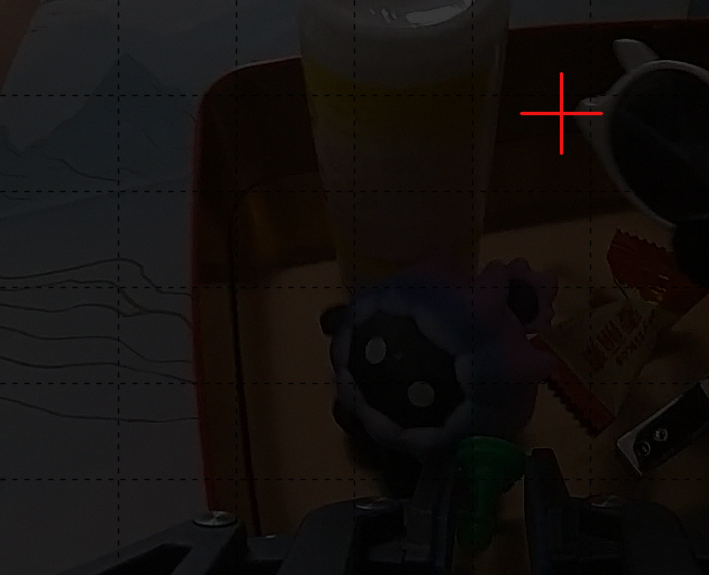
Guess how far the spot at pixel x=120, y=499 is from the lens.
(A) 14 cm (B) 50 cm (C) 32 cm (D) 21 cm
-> (D)
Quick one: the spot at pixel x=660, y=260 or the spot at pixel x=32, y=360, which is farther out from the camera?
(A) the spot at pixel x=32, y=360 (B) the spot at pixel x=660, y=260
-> (A)
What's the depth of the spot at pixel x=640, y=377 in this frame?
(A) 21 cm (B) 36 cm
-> (A)
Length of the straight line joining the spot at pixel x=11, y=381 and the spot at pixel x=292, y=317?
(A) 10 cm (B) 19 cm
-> (A)
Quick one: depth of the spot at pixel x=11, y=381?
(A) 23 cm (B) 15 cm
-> (A)
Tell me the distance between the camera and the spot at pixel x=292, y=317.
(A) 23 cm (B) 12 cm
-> (A)
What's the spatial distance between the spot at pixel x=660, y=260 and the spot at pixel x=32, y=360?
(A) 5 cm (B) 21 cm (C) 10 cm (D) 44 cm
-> (B)
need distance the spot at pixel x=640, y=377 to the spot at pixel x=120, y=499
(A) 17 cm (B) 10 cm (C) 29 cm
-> (A)
